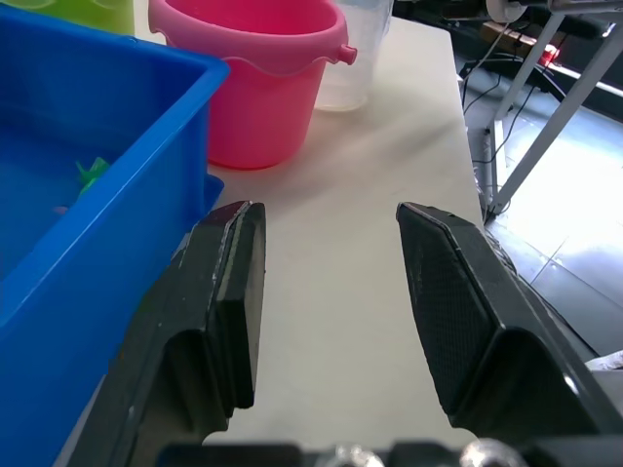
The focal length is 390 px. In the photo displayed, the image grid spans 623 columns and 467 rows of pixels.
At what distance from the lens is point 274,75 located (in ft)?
0.695

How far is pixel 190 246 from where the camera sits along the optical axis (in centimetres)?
6.6

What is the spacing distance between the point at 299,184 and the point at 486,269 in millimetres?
205

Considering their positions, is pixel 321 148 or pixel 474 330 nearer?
pixel 474 330

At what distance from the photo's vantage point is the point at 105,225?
0.392 feet

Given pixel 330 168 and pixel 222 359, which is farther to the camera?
pixel 330 168

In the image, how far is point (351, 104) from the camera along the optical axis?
1.163 ft

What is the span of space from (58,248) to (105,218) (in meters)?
0.016

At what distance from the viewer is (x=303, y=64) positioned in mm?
213

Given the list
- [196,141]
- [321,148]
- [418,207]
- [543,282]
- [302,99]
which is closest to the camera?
[418,207]

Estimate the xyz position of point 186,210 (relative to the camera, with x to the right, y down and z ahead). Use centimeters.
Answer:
(-6.5, -1.2, 19.5)

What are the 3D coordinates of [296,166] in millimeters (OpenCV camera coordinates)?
(-11, -49, 276)

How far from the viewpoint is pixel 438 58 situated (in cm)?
49.8

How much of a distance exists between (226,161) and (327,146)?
8.6 cm

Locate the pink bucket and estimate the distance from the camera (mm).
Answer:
(263, 88), 218 mm

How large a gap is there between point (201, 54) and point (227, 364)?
183 millimetres

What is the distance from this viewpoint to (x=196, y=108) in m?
0.152

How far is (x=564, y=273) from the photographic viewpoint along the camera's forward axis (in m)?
1.087
